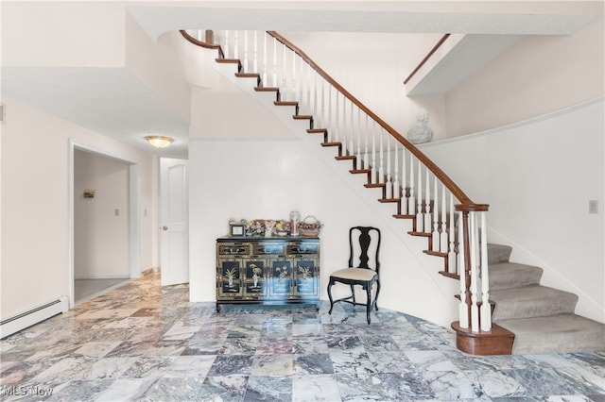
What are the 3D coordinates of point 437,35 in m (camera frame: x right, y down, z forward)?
(2.40, -2.95, 5.33)

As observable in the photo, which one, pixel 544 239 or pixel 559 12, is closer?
pixel 559 12

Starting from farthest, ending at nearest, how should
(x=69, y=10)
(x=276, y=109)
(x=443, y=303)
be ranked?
1. (x=276, y=109)
2. (x=443, y=303)
3. (x=69, y=10)

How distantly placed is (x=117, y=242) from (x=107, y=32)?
13.7 feet

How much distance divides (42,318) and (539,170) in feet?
19.0

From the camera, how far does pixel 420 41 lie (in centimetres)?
533

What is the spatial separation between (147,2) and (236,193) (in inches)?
93.1

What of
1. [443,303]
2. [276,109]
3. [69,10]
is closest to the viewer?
[69,10]

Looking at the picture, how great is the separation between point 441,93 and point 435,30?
9.41ft

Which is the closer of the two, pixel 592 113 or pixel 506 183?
pixel 592 113

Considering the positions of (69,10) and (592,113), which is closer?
(69,10)

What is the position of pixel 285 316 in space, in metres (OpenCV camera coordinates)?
(-0.21, 1.38, 3.57)

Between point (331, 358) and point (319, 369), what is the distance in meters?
0.21

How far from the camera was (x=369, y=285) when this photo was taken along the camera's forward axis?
339 cm

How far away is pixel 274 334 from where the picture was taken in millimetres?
3057

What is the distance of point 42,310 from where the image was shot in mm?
3365

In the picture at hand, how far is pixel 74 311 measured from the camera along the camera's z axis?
375 centimetres

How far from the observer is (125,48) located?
7.80 ft

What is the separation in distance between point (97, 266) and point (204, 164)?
3221 millimetres

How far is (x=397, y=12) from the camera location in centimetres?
246

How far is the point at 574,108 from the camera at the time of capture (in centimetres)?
291

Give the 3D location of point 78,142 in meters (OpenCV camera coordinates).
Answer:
(-2.98, -0.78, 4.00)

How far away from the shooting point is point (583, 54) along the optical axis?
9.32ft
